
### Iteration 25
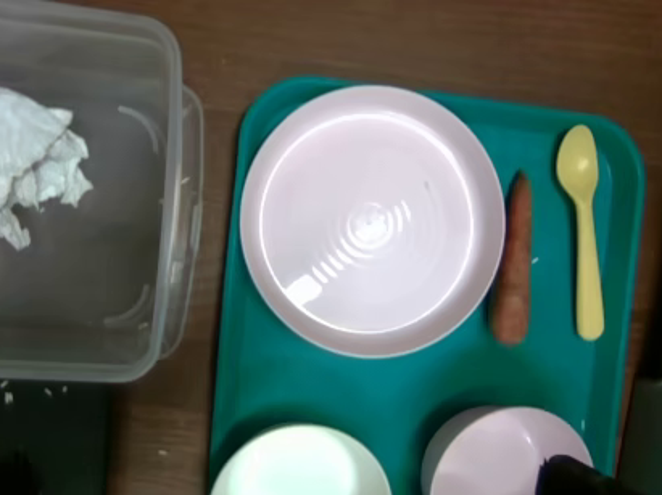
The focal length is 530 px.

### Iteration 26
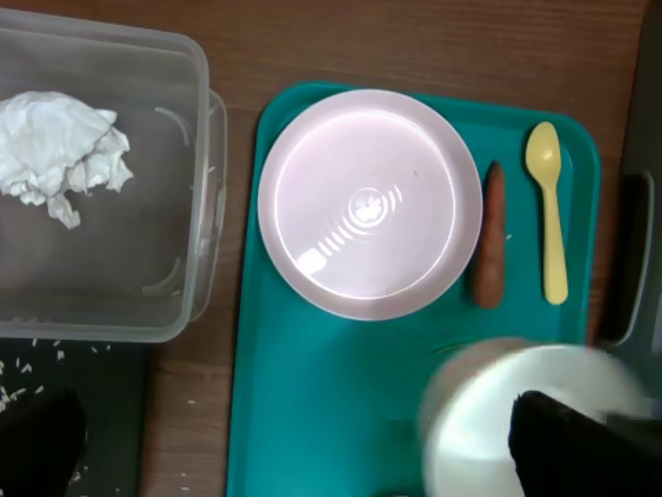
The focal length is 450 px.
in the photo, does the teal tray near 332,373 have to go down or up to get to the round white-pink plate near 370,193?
Up.

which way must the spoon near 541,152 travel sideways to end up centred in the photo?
Left.

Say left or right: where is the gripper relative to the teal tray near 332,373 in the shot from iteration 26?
Left.

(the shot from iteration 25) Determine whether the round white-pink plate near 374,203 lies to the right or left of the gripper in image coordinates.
Right.

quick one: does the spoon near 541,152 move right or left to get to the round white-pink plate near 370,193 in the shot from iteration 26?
Left.

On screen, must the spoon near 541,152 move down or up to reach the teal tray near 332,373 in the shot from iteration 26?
Down.

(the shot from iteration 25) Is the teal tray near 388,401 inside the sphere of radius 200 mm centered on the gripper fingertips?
No.

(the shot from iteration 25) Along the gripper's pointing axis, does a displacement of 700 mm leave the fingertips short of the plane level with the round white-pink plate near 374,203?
No.

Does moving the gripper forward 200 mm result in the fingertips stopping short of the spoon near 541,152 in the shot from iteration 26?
Yes.

